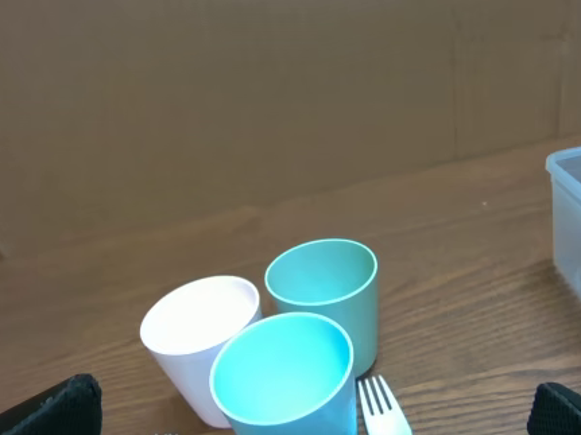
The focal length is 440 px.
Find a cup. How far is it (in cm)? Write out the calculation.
Position in the image: (197, 317)
Opposite edges: (180, 392), (213, 276)
Size in pixels = √((213 − 180)² + (392 − 276)²) = 121 px
True size ≈ 7.7 cm
Distance = focal length × true size ÷ size in pixels = 440 × 7.7 ÷ 121 = 28.0 cm
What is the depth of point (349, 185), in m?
0.61
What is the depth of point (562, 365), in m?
0.29
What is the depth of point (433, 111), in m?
0.58
